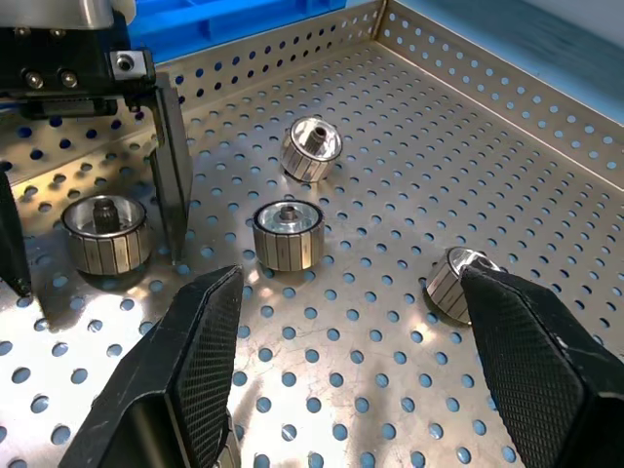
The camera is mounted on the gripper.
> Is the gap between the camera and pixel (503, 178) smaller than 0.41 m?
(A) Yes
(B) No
(A)
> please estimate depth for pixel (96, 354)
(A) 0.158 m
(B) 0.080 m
(A)
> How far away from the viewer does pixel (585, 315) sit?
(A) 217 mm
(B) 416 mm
(A)
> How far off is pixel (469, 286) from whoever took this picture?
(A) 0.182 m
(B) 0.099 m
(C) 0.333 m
(B)
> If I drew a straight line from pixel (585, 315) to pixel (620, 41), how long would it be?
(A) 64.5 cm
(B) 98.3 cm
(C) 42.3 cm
(C)
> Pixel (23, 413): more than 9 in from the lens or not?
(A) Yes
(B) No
(B)
